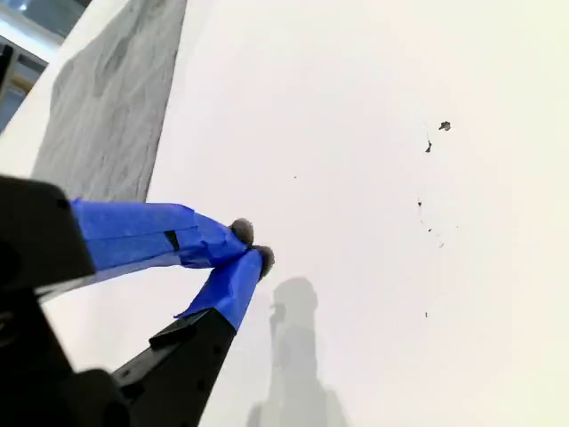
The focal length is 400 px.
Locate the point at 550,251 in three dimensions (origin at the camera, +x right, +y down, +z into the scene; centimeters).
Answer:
(7.0, 1.0, 10.8)

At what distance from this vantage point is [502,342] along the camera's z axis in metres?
0.108

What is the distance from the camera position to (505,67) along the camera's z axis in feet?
0.436

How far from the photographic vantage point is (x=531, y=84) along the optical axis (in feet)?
0.411

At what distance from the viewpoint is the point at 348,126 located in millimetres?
169

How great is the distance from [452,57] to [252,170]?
0.327 ft

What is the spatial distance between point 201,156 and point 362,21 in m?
0.112

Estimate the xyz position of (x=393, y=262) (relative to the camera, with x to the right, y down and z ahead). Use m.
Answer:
(0.036, 0.017, 0.136)

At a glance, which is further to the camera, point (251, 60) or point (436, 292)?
point (251, 60)

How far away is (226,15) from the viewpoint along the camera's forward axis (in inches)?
10.66

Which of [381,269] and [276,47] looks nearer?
[381,269]

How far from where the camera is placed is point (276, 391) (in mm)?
150

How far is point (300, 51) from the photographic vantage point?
207 mm

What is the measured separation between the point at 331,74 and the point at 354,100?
0.076 feet

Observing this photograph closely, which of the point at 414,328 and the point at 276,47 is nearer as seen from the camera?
the point at 414,328

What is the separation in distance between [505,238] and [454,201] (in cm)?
1.9

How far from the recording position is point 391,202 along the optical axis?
0.473ft
